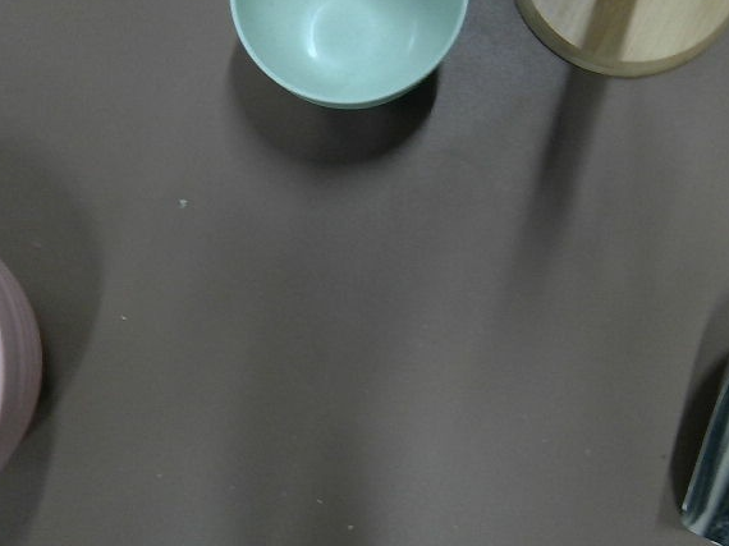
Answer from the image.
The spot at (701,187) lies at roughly 370 millimetres from the camera.
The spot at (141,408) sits 376 millimetres from the camera.
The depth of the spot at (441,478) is 366 millimetres.
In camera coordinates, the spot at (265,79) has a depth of 386 millimetres.
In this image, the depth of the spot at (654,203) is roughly 370 millimetres.
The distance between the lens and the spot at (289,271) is 377 millimetres.
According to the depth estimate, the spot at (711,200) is 369 millimetres from the camera.
